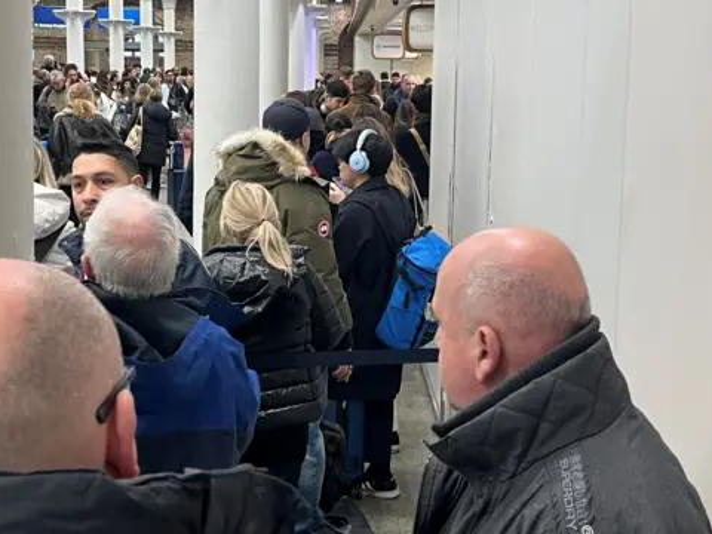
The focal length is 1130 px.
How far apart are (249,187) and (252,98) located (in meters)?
4.43

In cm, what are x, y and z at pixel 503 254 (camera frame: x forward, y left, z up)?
(215, -28, 2)

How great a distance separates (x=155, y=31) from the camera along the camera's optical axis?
41640 millimetres

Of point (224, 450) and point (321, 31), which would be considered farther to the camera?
point (321, 31)

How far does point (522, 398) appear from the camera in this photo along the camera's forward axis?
202 centimetres

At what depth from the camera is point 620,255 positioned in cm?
323

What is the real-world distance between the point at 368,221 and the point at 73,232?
6.89ft

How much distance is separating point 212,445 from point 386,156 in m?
3.50

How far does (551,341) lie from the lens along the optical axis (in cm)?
211

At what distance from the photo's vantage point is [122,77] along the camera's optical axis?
90.4ft

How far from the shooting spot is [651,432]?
209 cm

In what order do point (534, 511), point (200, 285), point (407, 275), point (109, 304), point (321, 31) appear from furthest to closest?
point (321, 31), point (407, 275), point (200, 285), point (109, 304), point (534, 511)

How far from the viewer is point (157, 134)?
15.6 meters

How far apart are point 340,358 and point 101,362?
10.6 feet

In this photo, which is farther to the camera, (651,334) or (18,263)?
(651,334)

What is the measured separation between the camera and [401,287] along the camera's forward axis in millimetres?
5734

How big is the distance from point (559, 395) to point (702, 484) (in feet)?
2.45

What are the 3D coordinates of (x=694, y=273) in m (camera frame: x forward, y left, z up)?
(2.61, -0.78, -0.02)

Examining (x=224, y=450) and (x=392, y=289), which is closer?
(x=224, y=450)

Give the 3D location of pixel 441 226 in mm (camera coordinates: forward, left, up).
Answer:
(9231, -694, 332)

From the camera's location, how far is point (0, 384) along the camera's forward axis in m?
1.29

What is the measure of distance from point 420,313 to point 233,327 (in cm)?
176

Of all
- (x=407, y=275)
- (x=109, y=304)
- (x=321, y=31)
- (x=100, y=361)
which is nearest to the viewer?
(x=100, y=361)
